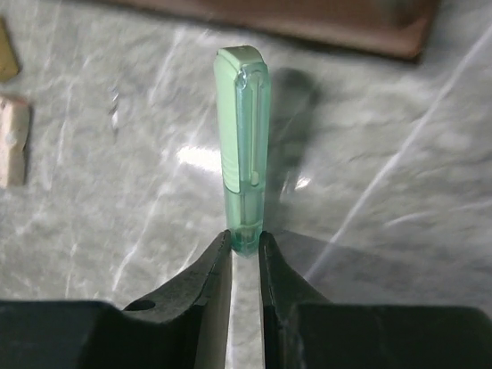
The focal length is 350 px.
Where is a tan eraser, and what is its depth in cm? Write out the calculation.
Location: (8, 121)
Opposite edges: (4, 187), (9, 96)
Apparent span = sqrt((9 - 4)^2 + (187 - 96)^2) = 91 px
Real span: about 5.5 cm
Distance from the camera = focal length * real span / apparent span = 350 * 5.5 / 91 = 21.2 cm
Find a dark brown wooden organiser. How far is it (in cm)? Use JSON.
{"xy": [343, 16], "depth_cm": 11.3}
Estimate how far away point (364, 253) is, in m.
0.142
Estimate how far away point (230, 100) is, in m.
0.104
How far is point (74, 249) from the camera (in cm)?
21.7
